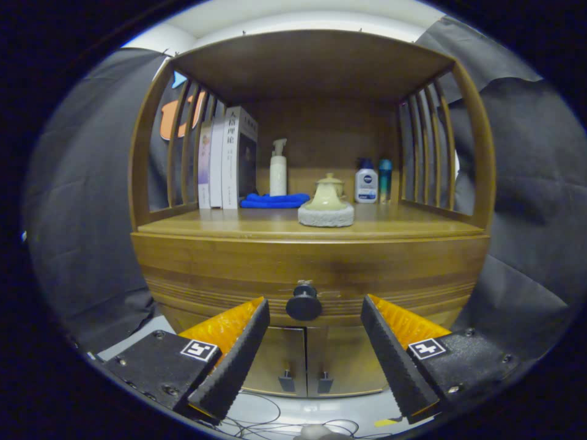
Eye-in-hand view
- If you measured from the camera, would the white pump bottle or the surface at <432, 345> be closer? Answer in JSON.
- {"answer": "surface at <432, 345>"}
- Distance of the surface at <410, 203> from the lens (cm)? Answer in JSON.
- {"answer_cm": 44.6}
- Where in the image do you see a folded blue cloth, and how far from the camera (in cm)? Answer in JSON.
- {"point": [275, 200], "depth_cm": 41.3}
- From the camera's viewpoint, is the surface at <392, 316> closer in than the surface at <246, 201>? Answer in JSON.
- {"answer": true}
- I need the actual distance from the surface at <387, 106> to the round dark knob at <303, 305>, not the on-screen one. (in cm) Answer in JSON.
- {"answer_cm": 63.0}
